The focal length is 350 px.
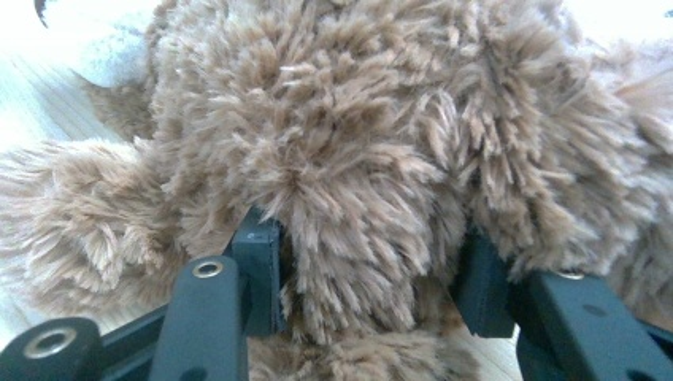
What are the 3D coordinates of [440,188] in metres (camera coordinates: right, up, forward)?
(0.022, 0.000, 0.073)

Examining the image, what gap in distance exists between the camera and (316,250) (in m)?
0.073

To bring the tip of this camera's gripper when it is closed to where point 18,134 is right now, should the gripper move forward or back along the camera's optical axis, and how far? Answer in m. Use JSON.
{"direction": "forward", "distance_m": 0.066}

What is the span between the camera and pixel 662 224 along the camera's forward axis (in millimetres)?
65

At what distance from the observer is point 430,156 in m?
0.071

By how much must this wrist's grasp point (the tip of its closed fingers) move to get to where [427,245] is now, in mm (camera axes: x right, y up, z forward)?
(11, -5, -38)

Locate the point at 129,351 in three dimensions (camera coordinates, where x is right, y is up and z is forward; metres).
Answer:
(-0.037, -0.029, 0.062)

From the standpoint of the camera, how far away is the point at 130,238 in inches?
4.00

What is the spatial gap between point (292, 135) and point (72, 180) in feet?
0.269

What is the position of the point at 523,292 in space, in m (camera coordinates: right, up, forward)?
(0.039, -0.021, 0.072)

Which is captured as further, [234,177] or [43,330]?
[234,177]

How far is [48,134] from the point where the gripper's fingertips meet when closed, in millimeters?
180

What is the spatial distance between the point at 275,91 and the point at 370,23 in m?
0.026

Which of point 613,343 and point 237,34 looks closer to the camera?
point 613,343

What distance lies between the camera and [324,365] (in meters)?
0.075

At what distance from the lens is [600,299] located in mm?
62

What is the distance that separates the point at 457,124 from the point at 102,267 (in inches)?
3.99

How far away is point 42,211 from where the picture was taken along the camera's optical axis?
0.103m

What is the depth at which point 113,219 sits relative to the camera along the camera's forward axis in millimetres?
105

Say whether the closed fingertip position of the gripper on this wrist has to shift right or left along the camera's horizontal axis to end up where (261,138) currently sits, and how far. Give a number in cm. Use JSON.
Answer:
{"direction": "left", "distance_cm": 2.6}

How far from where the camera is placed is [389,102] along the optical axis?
0.238 feet

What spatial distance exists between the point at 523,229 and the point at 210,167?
7.4 cm

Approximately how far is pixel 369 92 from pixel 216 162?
0.139 feet

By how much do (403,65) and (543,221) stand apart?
0.136 ft

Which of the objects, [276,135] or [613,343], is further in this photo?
[276,135]
